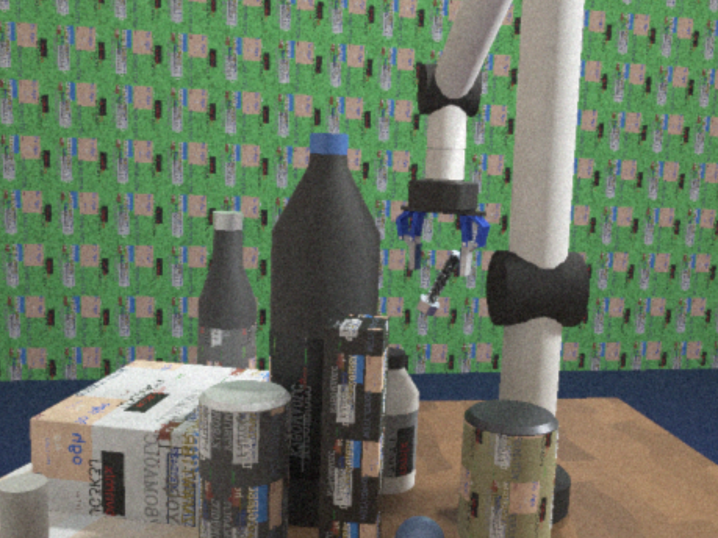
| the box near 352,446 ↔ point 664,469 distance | 388 mm. |
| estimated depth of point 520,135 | 620 mm. |
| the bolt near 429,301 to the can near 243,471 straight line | 500 mm. |
